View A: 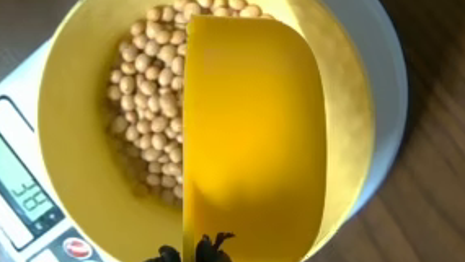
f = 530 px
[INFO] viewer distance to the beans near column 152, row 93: 215 mm
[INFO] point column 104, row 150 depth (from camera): 218 mm
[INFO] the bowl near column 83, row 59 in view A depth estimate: 201 mm
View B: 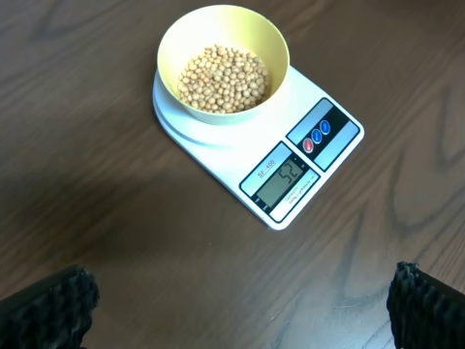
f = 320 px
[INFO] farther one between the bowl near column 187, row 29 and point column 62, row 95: point column 62, row 95
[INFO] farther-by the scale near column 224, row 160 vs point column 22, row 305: 247 mm
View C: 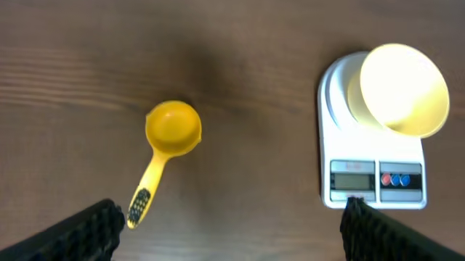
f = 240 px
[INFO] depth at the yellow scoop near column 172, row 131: 299 mm
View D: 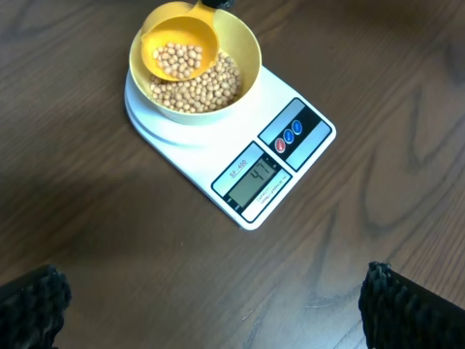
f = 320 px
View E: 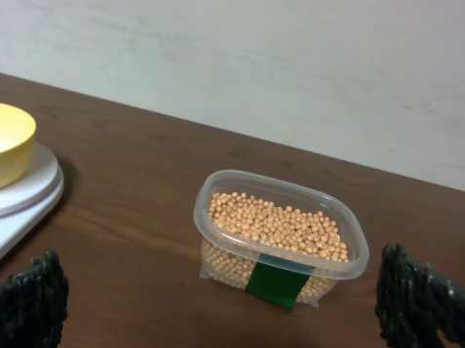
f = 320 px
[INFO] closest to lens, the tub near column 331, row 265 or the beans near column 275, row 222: the tub
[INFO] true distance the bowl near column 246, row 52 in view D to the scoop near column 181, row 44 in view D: 64 mm
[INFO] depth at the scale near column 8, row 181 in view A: 263 mm
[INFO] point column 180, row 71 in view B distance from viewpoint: 317 mm
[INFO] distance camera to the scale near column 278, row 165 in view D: 325 mm
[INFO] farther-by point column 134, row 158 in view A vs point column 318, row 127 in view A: 98 mm
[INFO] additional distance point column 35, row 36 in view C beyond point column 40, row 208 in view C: 45 mm
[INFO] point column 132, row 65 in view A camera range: 215 mm
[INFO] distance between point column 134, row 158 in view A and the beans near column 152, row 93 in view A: 30 mm
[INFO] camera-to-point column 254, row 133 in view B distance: 320 mm
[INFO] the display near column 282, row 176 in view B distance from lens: 314 mm
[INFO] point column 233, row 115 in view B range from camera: 277 mm
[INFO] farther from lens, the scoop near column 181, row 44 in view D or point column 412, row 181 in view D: point column 412, row 181 in view D
